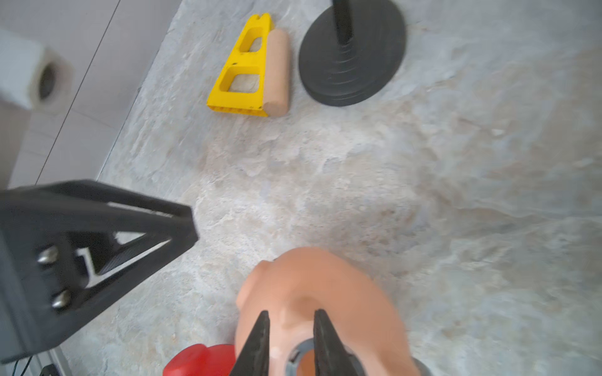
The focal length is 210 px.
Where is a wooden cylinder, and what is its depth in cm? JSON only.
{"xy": [277, 84], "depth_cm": 24.6}
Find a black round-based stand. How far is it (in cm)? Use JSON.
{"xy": [352, 50], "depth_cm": 22.6}
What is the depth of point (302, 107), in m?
0.26
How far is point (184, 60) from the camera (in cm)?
36.3
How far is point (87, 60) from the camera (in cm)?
39.7
